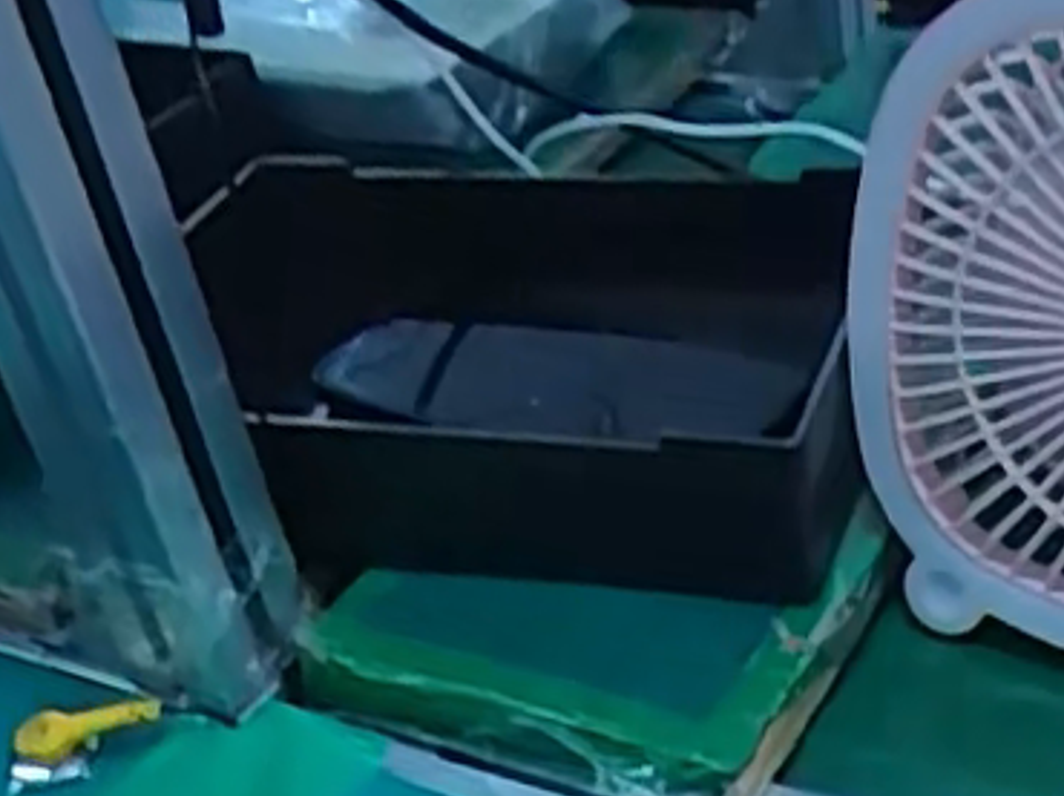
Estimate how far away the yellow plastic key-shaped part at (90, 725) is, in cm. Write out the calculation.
Opposite edges: (11, 750), (158, 701)
True size ≈ 4.5 cm
Size in the image = √((158 - 11)² + (750 - 701)²) = 155 px
Focal length ≈ 1660 px
Distance from the camera = focal length × true size / size in the image = 1660 × 4.5 / 155 = 48.2 cm
